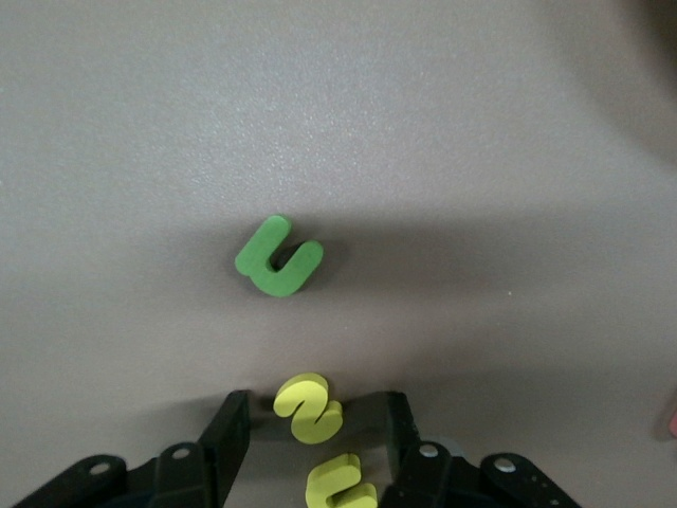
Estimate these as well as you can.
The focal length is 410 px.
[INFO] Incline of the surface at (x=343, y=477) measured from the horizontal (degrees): 2 degrees
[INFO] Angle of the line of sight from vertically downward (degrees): 8 degrees
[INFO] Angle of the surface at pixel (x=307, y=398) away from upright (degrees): 85 degrees
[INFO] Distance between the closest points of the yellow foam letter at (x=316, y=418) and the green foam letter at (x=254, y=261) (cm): 3.0 cm
